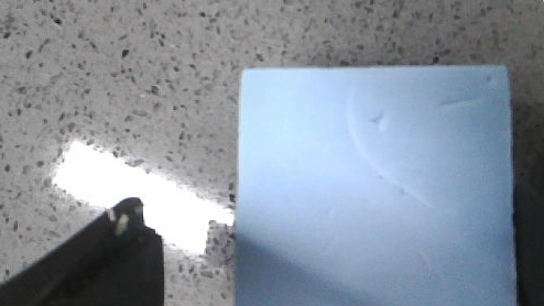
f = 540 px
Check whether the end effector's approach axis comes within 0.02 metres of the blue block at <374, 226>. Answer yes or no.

Yes

